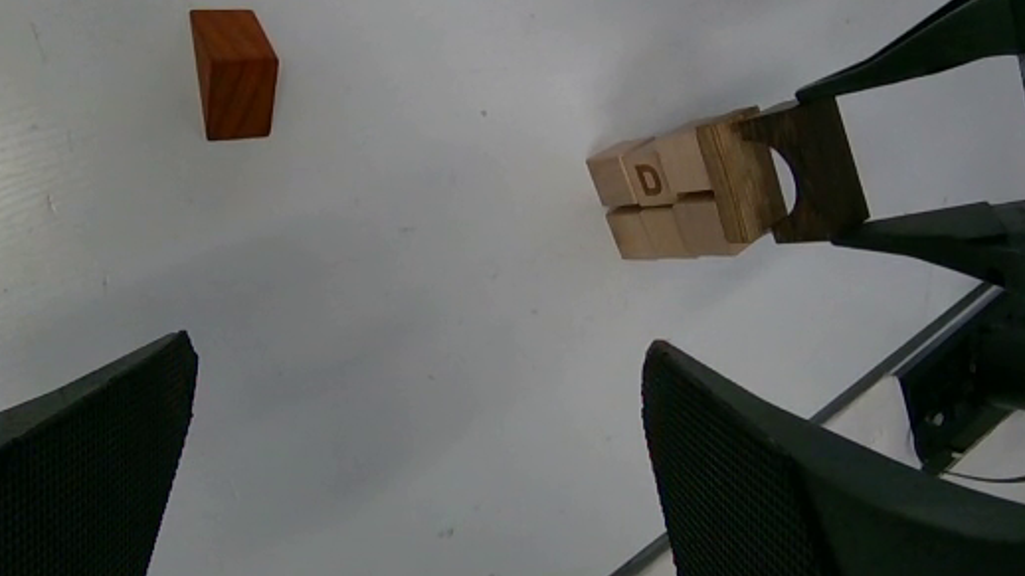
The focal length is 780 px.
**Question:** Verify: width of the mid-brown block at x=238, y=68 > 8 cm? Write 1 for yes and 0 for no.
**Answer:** 0

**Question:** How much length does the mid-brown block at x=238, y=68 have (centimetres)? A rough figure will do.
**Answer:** Approximately 6 cm.

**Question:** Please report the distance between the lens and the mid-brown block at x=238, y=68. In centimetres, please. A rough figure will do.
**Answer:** Approximately 33 cm.

